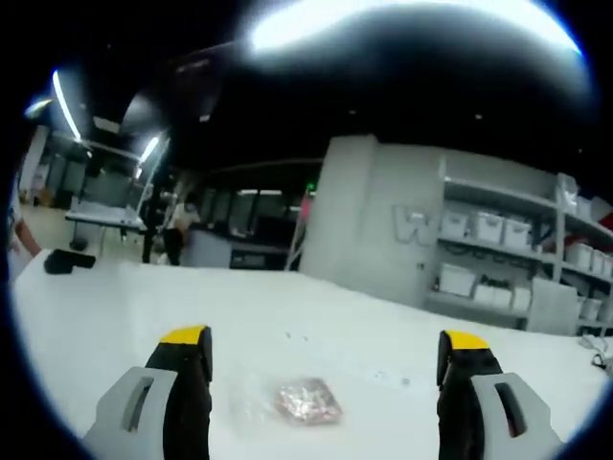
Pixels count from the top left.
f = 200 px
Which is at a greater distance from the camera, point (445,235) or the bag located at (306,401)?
point (445,235)
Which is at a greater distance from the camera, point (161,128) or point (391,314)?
point (391,314)
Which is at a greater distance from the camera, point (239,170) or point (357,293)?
point (239,170)
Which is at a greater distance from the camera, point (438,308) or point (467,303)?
point (438,308)
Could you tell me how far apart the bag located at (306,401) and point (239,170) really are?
4.92 m
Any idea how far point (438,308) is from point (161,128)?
2.69 m
